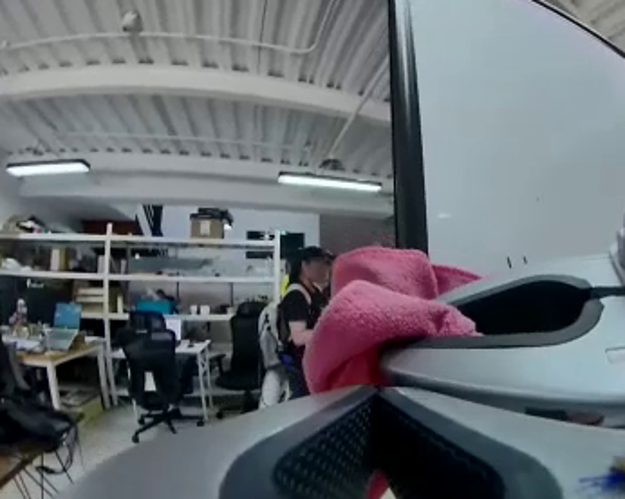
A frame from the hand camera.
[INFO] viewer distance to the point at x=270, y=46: 5 ft
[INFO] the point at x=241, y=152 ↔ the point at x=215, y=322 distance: 6 ft
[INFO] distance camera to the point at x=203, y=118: 8 ft
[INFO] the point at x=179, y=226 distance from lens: 13 ft
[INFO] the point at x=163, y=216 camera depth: 13 ft
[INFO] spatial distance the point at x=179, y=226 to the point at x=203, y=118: 6 ft
